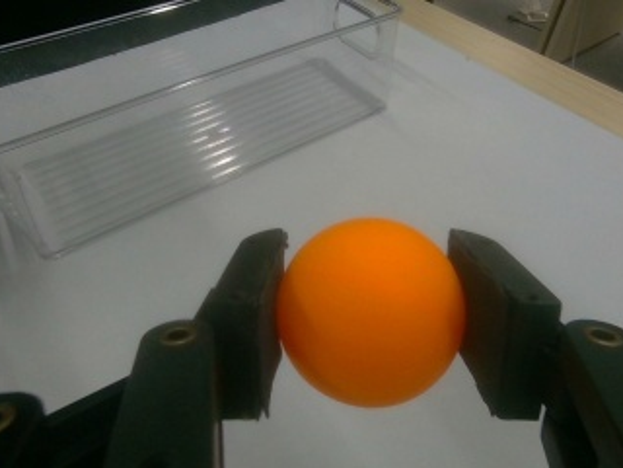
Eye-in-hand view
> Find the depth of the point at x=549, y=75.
0.389 metres
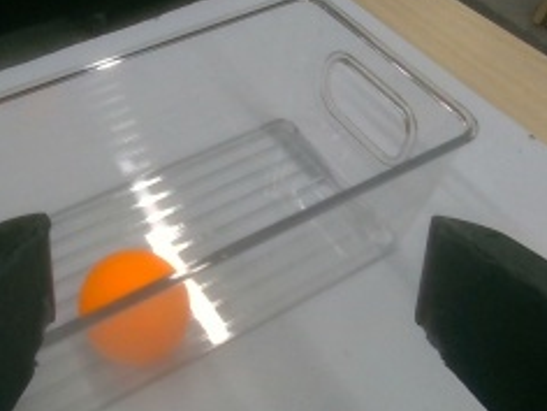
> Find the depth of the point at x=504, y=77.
0.357 metres
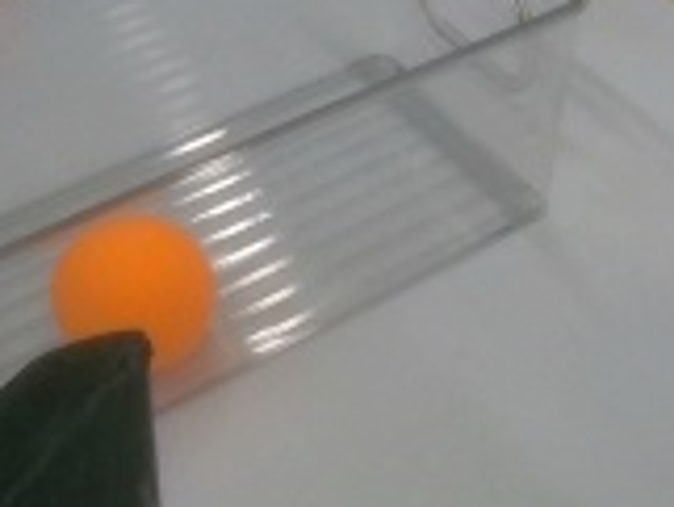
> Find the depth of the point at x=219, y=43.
0.294 metres
